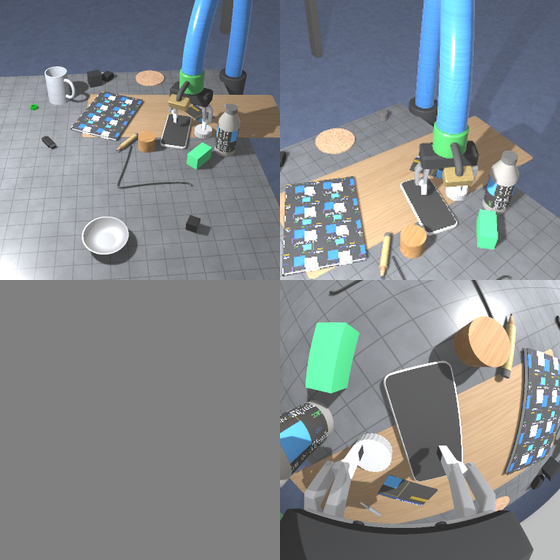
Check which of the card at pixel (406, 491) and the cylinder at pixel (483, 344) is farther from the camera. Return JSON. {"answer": "card"}
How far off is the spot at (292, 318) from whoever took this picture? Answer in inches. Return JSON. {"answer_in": 3.0}
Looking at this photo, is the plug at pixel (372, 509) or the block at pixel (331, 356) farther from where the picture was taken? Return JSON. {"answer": "plug"}
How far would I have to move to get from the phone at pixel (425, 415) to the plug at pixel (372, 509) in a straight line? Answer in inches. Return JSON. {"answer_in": 8.2}
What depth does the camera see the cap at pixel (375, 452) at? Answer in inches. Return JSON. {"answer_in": 5.6}
